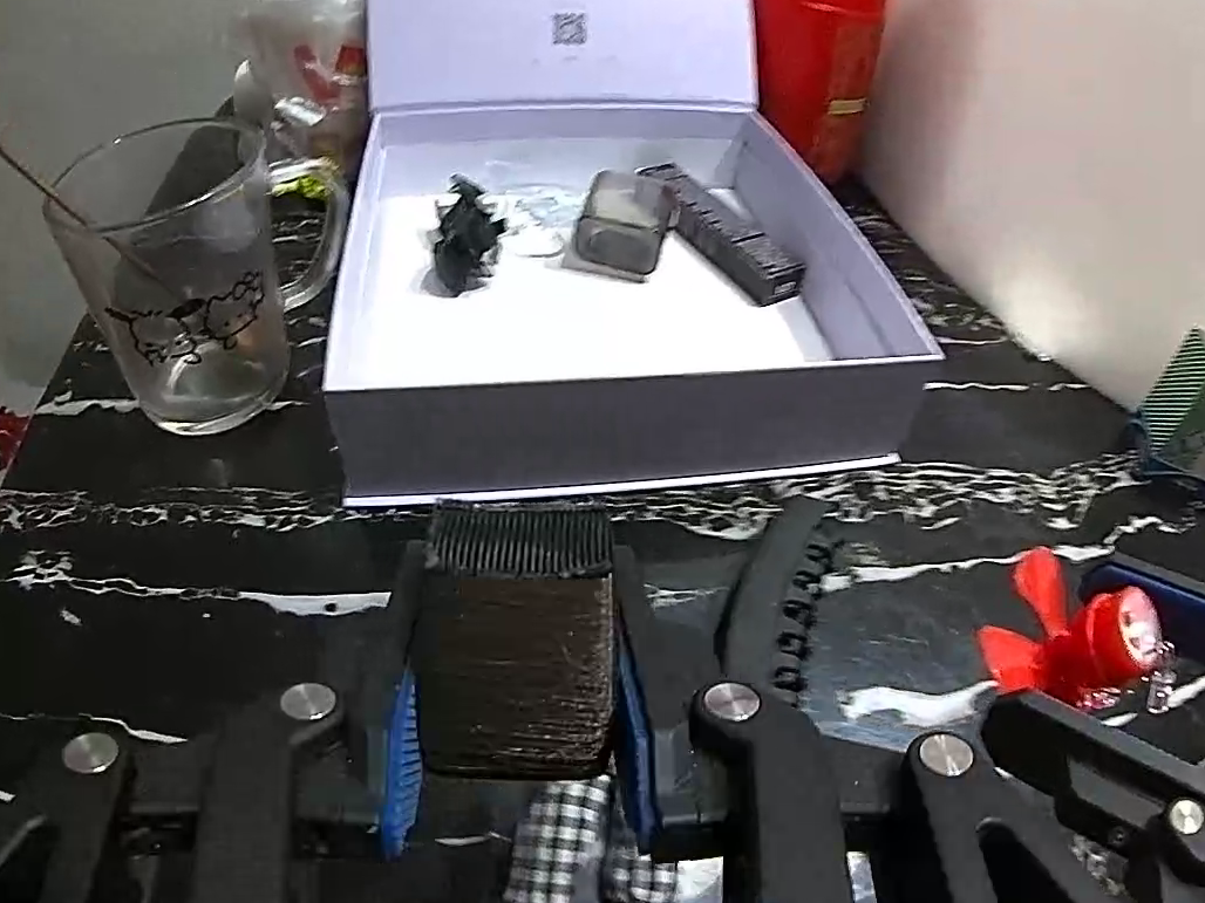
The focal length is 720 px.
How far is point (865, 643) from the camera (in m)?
0.22
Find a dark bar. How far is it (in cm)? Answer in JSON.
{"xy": [739, 243], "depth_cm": 35.0}
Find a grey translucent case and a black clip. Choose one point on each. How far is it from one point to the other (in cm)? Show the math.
Grey translucent case: at (620, 225), depth ≈ 33.9 cm
Black clip: at (461, 243), depth ≈ 33.4 cm
Gap in the image plane ≈ 7.7 cm
Depth gap = 33.9 − 33.4 = 0.5 cm
Straight-line distance = √(gap in the image plane² + depth gap²) = √(7.7² + 0.5²) = 7.7 cm
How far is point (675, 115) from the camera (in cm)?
39.2
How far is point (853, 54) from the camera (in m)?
0.37
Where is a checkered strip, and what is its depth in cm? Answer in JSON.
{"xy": [573, 856], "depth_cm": 15.6}
